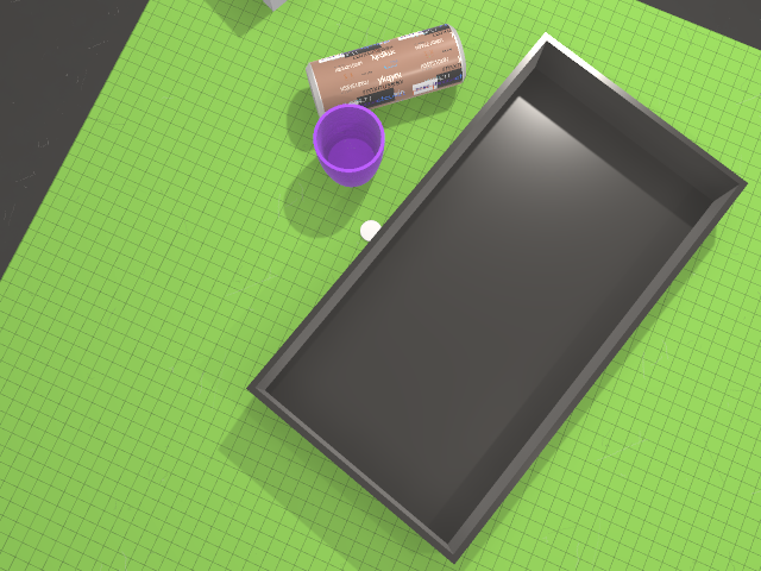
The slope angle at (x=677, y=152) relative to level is 90°.
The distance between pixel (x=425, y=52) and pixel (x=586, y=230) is 208 millimeters.
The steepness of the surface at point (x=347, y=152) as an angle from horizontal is 0°.
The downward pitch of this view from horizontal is 80°.
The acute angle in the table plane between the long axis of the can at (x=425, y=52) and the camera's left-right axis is 17°.
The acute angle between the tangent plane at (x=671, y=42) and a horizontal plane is 0°.
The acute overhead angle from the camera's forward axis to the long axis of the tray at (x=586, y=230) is 40°.
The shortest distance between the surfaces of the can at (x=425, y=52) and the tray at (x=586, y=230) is 33 millimeters.
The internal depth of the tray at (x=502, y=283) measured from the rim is 53 millimeters.
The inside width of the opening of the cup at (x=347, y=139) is 54 millimeters.
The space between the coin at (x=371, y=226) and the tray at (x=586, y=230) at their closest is 4 millimeters.
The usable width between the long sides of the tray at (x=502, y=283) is 199 millimeters.
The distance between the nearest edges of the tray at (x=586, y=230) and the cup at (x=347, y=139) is 39 millimeters.
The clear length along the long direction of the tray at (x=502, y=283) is 377 millimeters.
